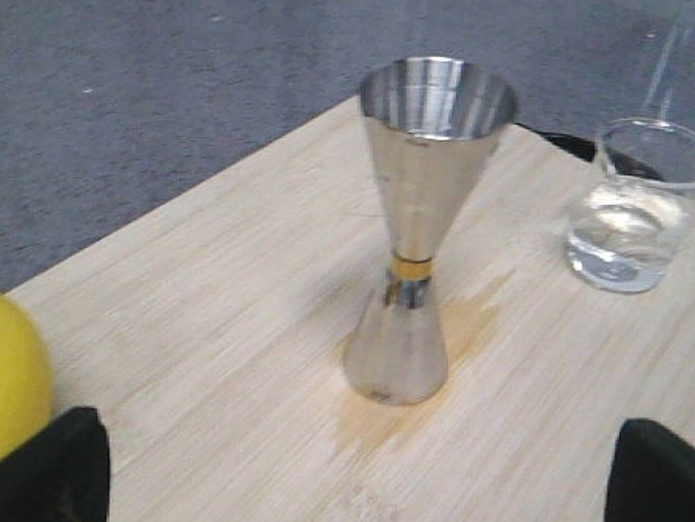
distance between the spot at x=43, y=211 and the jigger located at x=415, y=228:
221 mm
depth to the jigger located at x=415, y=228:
234 mm
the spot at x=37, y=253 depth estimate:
353 mm
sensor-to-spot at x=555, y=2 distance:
617 mm
